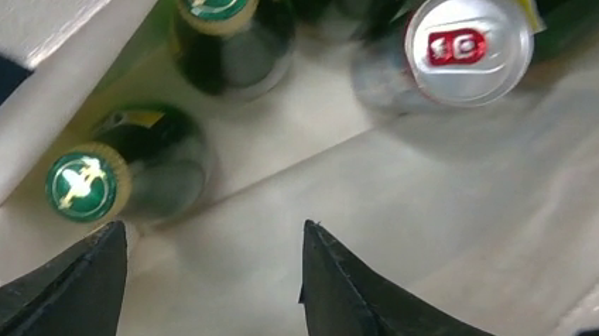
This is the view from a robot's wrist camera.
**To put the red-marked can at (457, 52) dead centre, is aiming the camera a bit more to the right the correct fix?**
Yes.

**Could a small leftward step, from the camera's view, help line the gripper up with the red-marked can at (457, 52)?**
No.

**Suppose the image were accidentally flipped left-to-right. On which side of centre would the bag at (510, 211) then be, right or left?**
Left.

